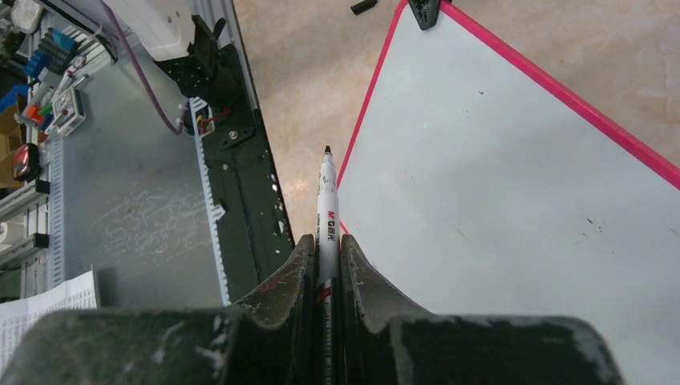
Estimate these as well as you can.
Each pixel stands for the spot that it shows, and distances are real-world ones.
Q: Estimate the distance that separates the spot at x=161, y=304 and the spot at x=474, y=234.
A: 49 centimetres
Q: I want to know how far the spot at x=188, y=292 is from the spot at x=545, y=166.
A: 51 centimetres
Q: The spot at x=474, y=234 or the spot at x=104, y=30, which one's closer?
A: the spot at x=474, y=234
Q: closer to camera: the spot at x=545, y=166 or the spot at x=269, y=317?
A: the spot at x=269, y=317
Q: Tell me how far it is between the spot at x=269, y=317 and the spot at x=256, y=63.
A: 60 centimetres
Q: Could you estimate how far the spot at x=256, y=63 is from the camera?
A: 60 centimetres
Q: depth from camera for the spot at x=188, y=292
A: 53 centimetres
